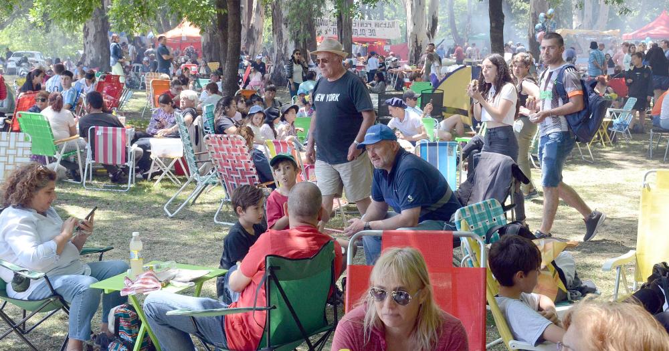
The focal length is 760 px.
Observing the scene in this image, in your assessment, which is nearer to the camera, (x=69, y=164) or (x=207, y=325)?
(x=207, y=325)

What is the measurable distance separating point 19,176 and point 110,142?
16.9 feet

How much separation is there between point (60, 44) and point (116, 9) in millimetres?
61913

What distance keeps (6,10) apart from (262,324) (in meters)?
8.92

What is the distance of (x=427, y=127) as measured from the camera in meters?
10.7

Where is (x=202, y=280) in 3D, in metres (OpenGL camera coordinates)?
(-0.72, -0.58, -4.17)

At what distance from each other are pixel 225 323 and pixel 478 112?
4.42m

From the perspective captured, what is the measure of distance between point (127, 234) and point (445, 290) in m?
4.57

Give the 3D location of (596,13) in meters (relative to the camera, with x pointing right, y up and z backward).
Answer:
(26.31, 16.33, -76.44)

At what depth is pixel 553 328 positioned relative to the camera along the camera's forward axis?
3363 mm

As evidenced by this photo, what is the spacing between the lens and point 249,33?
32.8 metres

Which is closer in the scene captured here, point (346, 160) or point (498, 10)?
point (346, 160)

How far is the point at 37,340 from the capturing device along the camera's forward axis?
4668 millimetres

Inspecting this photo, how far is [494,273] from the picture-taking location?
3.83m

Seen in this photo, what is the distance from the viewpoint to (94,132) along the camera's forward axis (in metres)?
9.20

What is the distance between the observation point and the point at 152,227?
781 centimetres

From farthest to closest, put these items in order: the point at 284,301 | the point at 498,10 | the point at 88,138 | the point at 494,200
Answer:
the point at 498,10, the point at 88,138, the point at 494,200, the point at 284,301

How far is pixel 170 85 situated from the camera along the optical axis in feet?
56.9

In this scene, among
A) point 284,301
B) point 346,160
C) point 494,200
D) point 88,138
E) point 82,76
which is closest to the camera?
point 284,301

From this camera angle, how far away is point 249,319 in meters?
3.57

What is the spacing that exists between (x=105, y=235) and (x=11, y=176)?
10.7 feet

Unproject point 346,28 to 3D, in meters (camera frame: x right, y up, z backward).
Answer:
(0.39, 4.70, -24.28)

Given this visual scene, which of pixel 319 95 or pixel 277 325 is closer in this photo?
pixel 277 325
